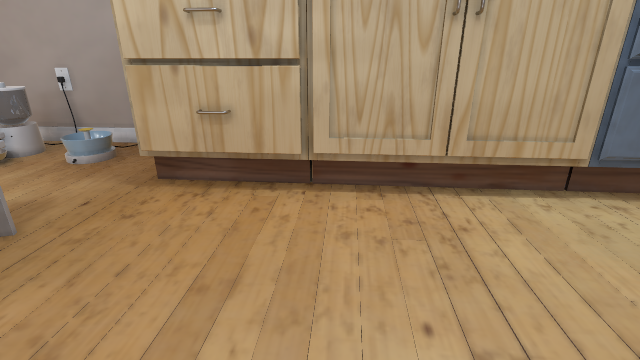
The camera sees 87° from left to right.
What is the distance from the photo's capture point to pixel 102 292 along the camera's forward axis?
0.687 meters

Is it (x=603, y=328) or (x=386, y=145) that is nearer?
(x=603, y=328)

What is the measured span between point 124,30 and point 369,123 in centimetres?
80.7

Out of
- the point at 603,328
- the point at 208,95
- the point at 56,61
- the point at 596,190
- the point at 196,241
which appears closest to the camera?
the point at 603,328

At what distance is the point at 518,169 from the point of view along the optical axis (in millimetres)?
1178

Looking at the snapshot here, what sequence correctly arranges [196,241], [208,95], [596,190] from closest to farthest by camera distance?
[196,241] < [208,95] < [596,190]

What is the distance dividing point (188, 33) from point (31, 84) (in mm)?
1367

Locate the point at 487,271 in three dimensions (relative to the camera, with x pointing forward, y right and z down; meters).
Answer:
(0.753, 0.373, 0.204)

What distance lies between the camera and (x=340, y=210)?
3.433 ft

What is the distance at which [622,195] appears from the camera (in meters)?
1.155

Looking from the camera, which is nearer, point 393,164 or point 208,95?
point 208,95

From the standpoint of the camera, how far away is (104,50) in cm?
169.6

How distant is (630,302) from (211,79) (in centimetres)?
117.0

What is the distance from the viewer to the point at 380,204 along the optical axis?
1087 mm

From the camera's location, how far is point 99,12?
163.5cm

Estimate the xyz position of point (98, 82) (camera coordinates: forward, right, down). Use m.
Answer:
(1.756, -1.150, -0.506)

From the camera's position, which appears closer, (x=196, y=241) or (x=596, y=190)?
(x=196, y=241)

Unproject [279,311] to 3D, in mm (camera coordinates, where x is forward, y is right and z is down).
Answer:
(636, -76, 247)

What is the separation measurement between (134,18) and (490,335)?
122.1 centimetres

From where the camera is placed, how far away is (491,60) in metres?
0.987

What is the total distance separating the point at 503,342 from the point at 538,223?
0.529 m

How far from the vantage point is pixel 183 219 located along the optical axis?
990 mm

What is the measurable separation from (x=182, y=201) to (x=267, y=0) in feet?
2.211
